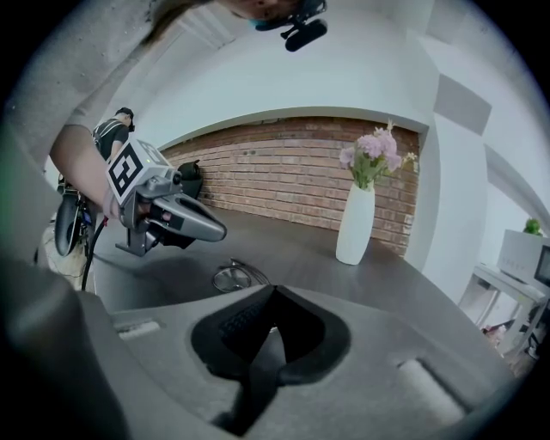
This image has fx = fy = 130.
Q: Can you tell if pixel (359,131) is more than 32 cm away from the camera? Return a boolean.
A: True
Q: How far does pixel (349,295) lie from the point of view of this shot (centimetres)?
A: 17.2
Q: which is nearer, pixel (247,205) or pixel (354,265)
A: pixel (354,265)
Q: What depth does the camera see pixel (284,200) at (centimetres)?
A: 82.6
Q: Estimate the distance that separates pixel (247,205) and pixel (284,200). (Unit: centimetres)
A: 27.9
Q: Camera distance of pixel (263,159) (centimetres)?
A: 85.6
